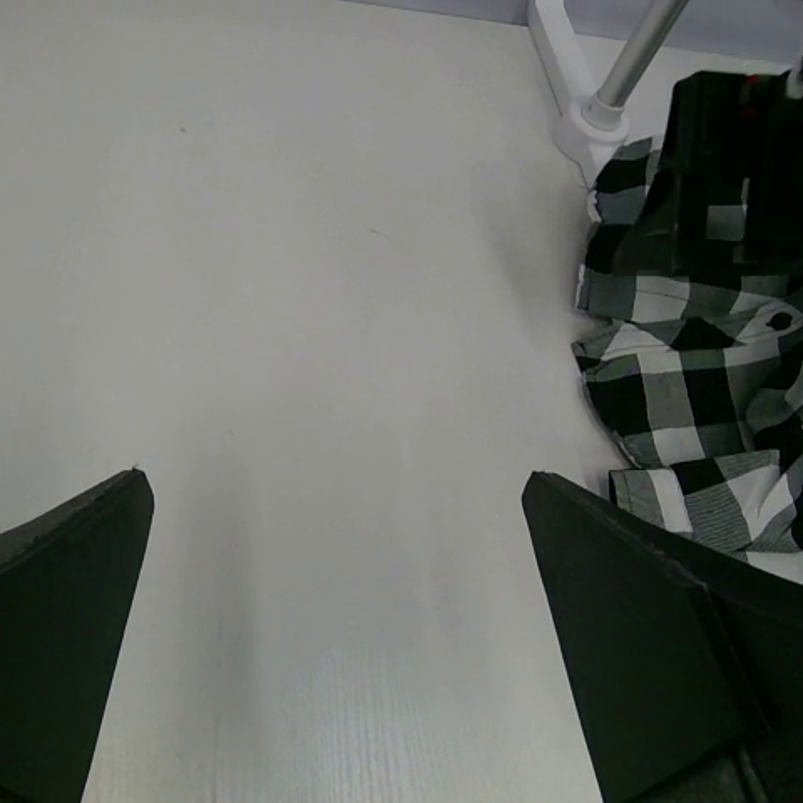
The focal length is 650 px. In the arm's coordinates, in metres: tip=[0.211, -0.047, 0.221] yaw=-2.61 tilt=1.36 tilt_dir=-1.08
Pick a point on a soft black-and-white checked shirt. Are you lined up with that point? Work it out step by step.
Soft black-and-white checked shirt: at (735, 388)
Spot straight below the gripper: (262, 636)
Offset right in the image ≈ 0.322 m
Offset up in the image ≈ 0.180 m
Image right, in the arm's axes = (cos(yaw), sin(yaw)) = (cos(-2.61), sin(-2.61)) = (-0.862, -0.507)
Image up, in the arm's axes = (-sin(yaw), cos(yaw)) = (0.507, -0.862)
Move = offset right · image right + offset up · image up = 0.322 · (-0.862, -0.507) + 0.180 · (0.507, -0.862) = (-0.186, -0.318) m
New position = tip + move = (0.211, -0.047) + (-0.186, -0.318) = (0.025, -0.365) m
Length of the move = √((-0.186)² + (-0.318)²) = 0.368 m
Lined up (within 0.02 m)? 0.368 ≥ 0.02, so no
